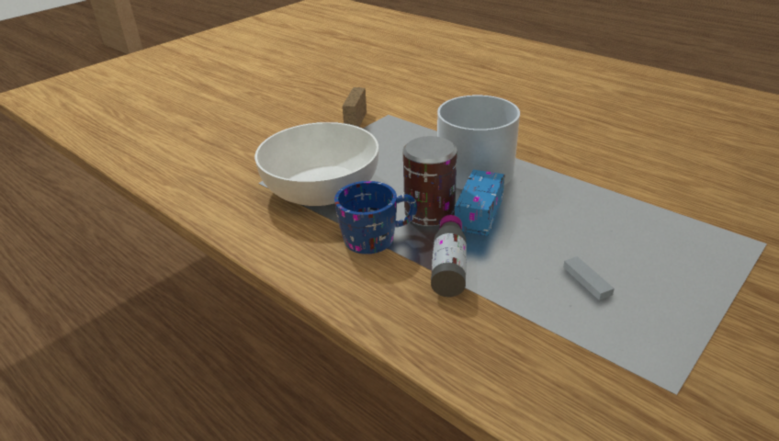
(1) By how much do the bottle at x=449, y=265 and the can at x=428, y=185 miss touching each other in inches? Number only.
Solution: 0.8
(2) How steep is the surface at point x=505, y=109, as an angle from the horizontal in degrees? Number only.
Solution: 90
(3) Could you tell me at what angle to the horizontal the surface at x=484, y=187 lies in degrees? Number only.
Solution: 0
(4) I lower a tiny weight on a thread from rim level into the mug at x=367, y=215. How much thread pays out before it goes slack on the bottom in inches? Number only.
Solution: 2.6
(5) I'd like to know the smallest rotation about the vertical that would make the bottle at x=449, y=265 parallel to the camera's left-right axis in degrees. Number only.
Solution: 84
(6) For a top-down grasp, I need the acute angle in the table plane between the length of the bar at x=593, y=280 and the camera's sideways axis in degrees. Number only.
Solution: 66
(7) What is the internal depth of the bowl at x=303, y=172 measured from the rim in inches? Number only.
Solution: 2.4
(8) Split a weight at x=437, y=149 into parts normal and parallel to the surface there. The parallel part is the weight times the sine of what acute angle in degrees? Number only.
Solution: 0
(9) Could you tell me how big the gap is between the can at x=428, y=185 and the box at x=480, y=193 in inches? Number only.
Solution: 0.3
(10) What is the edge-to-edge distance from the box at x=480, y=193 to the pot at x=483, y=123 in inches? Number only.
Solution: 0.3
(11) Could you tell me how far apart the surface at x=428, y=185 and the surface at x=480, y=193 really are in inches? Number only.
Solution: 3.2
